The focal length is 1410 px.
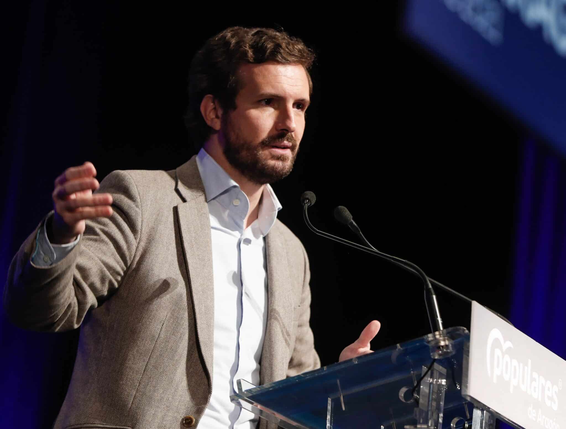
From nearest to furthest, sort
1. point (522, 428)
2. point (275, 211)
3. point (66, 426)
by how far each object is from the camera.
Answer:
point (522, 428) < point (66, 426) < point (275, 211)

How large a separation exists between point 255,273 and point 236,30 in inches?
45.8

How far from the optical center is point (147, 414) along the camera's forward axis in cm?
379

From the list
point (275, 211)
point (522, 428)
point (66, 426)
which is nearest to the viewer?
point (522, 428)

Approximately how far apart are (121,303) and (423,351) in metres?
1.34

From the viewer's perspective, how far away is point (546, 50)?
7.46 meters

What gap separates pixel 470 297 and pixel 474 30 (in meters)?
1.41

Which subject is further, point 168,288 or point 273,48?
point 273,48

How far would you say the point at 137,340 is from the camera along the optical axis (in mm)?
3967

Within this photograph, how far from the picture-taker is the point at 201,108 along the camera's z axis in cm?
547

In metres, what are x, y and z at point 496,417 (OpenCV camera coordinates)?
(0.44, 0.42, 2.93)

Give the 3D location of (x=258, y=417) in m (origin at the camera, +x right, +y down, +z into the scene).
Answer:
(-0.08, 0.64, 4.40)

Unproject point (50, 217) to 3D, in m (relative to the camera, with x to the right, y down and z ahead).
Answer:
(-0.55, 0.01, 3.32)

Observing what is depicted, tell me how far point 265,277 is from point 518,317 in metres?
3.21

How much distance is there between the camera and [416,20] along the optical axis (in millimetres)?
7496

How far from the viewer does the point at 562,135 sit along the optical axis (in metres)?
7.83

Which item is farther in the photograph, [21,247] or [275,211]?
[275,211]

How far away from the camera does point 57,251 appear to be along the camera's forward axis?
10.9 feet

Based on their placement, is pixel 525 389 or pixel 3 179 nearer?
pixel 525 389

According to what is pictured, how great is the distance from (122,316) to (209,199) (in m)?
0.84

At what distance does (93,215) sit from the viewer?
3109 mm

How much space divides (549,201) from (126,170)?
13.8ft

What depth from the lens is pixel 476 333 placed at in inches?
108
